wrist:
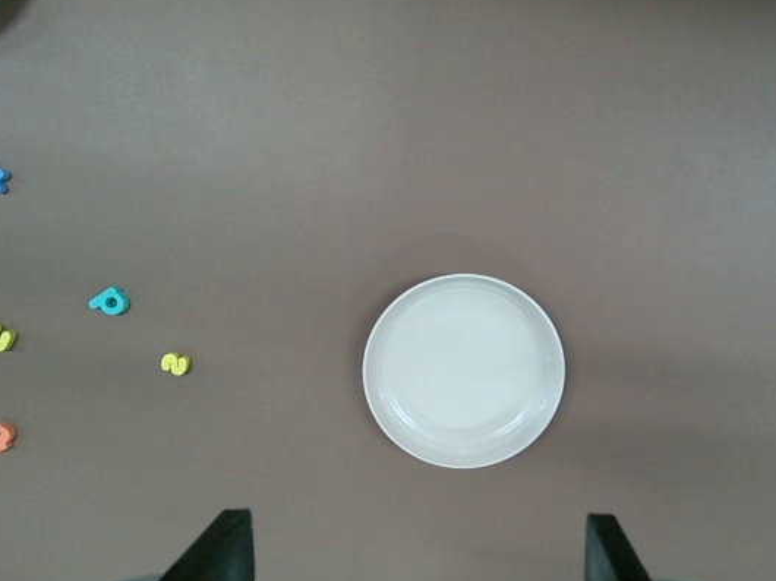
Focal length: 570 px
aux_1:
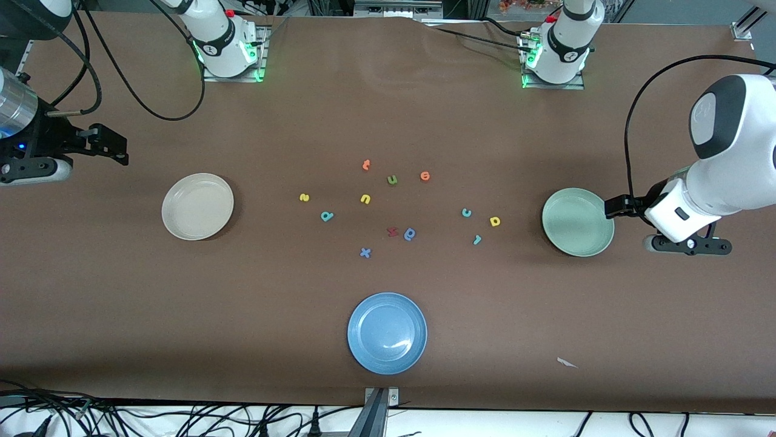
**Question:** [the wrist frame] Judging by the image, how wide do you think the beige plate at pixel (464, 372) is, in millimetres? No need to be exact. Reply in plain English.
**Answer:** I'd estimate 201 mm.

